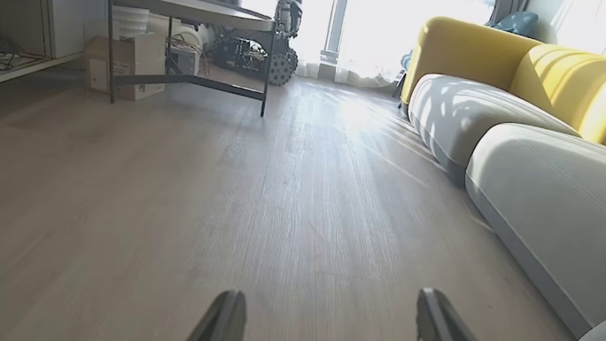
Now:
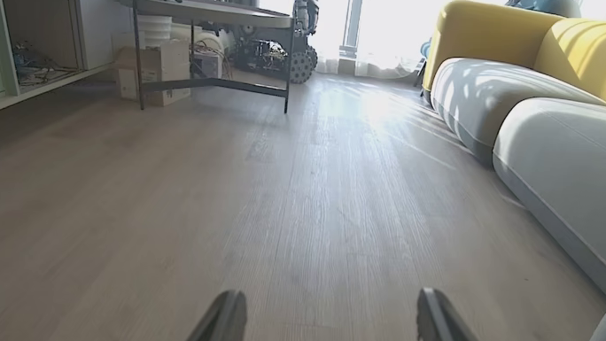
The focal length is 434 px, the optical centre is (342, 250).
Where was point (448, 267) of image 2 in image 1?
[416, 290]
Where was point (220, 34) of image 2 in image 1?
[199, 28]
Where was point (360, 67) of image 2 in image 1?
[340, 74]
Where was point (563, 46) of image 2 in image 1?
[538, 71]
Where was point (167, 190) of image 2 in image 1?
[131, 194]
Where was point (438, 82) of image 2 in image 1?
[417, 97]
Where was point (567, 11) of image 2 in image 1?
[544, 36]
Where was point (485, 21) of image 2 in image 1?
[465, 40]
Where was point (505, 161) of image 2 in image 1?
[477, 183]
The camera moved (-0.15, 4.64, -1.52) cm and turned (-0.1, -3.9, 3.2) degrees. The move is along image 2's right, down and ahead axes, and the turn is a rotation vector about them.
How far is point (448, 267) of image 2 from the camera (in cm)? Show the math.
In image 1: (416, 290)
Lens distortion: small
Corrected for the turn = (416, 290) rotated by (0.1, 3.9, -3.2) degrees = (449, 285)
Shift in y = 285 - 267 = 18 px
Pixels from centre = 285 - 250 = 35 px
Depth = (focal length × move down - pixels from centre × move ahead) / shift = (434 × 4.64 - 35 × (-1.52)) / 18 = (2013.76 - (-53.2)) / 18 = 2066.96 / 18 = 114.8 cm
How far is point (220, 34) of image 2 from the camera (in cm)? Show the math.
In image 1: (199, 28)
Lens distortion: small
Corrected for the turn = (199, 28) rotated by (0.1, 3.9, -3.2) degrees = (219, 39)
Shift in y = 39 - 34 = 5 px, too small to triangulate
Depth by eye ≈ 297.3 cm
